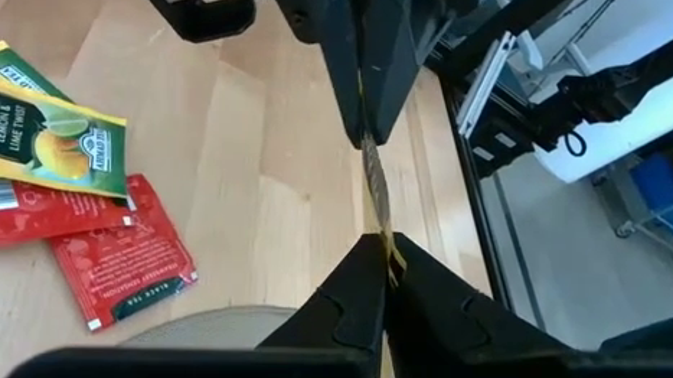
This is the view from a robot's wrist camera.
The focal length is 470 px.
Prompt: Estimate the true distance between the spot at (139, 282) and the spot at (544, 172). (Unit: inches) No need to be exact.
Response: Around 125 in, point to point.

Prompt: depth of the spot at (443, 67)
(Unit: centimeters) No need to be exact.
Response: It's 66 cm away.

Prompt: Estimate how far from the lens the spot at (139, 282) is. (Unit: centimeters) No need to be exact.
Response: Roughly 25 cm from the viewpoint.

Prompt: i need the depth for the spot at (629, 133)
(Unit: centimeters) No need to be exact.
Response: The spot at (629, 133) sits about 279 cm away.

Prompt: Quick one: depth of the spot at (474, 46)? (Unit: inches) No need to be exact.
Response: Approximately 25 in.

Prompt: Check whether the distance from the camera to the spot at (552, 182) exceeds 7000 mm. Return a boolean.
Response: False

